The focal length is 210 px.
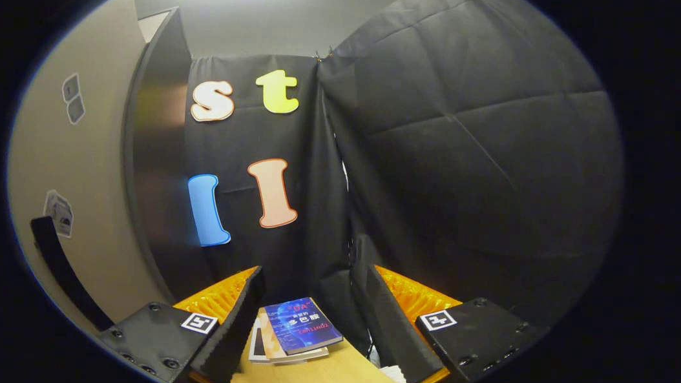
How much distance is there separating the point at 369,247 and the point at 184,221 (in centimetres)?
65.0

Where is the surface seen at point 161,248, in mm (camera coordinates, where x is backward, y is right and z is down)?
(-227, -279, 110)

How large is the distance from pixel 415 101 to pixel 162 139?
2.030 feet

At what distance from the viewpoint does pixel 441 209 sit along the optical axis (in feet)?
1.654

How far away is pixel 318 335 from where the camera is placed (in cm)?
40.7

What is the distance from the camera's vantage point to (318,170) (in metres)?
0.842

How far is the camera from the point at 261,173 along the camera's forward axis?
746 millimetres

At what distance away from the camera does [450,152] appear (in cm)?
45.1

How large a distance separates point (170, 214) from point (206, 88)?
658mm

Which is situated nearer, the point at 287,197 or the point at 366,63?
the point at 366,63

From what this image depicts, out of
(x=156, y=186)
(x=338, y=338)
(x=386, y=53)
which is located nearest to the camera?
(x=156, y=186)

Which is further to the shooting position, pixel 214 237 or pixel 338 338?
pixel 214 237

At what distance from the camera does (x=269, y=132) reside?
2.522 feet

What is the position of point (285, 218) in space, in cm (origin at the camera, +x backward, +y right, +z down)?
(-78.8, -21.2, 12.3)

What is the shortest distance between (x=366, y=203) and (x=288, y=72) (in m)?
0.766

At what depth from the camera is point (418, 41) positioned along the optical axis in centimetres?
42.1

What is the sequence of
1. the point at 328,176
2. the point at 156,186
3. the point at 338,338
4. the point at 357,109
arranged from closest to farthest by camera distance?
1. the point at 156,186
2. the point at 338,338
3. the point at 357,109
4. the point at 328,176

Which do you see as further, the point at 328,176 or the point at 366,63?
the point at 328,176

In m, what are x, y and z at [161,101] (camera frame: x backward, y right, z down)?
(-0.248, -0.338, -0.197)

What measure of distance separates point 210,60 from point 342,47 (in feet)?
1.997

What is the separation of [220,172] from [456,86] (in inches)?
31.90

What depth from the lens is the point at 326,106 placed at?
2.805 ft

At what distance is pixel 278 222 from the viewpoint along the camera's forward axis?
2.537ft
